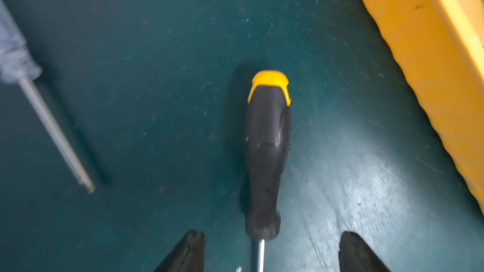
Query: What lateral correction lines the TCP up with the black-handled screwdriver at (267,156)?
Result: Left: 0.003 meters
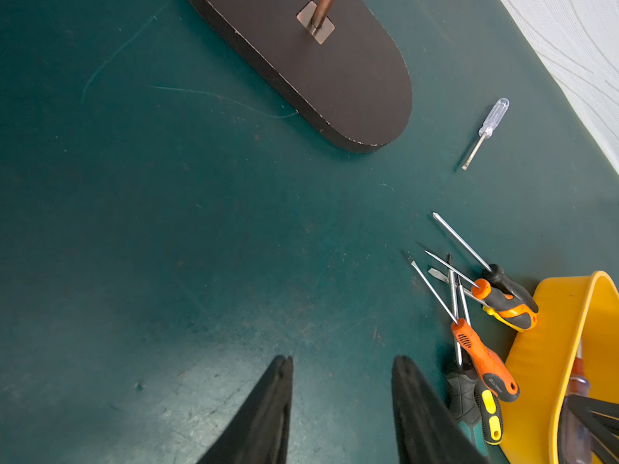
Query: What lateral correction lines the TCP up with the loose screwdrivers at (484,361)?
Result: Right: 0.127 meters
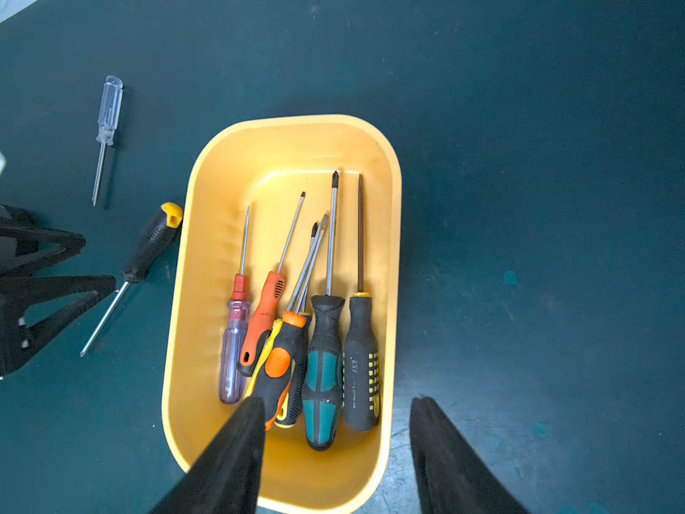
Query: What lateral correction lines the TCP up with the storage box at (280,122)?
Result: Left: 0.041 meters
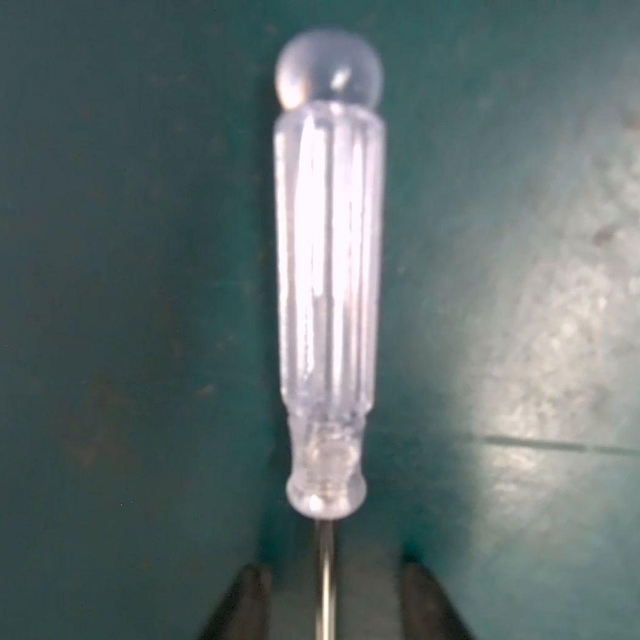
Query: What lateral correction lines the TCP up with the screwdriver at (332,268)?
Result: Left: 0.001 meters
